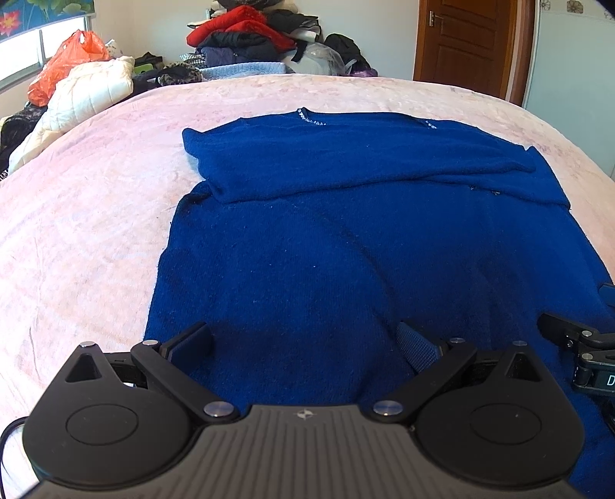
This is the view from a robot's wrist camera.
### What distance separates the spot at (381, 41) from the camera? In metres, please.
1.84

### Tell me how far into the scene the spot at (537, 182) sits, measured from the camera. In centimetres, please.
27

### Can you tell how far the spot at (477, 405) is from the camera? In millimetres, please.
51

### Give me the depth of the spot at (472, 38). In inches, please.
63

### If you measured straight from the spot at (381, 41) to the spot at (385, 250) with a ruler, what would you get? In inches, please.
98

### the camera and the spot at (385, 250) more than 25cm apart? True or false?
False.

